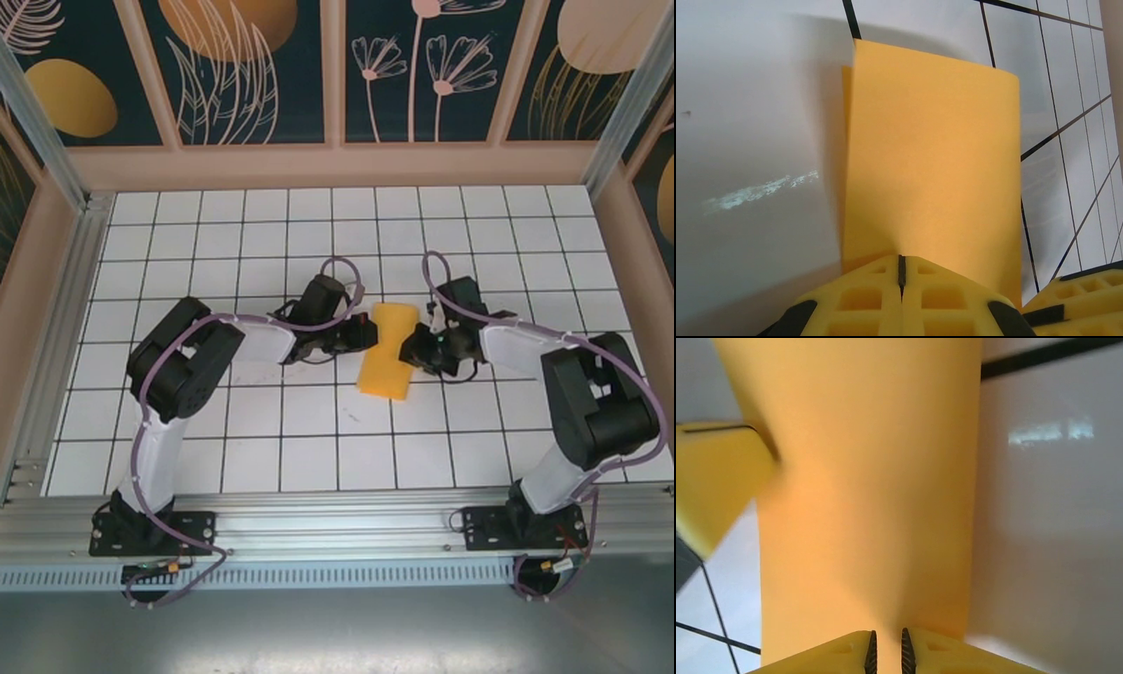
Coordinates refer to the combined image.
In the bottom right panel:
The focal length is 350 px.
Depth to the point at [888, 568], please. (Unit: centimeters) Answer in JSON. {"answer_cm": 10.2}
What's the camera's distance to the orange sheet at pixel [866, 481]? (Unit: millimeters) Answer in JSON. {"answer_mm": 99}
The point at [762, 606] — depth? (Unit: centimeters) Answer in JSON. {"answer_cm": 15.1}
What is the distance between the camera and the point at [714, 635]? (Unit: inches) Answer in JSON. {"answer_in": 7.5}
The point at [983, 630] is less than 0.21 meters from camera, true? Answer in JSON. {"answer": true}
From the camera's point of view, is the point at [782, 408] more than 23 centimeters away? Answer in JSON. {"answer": false}
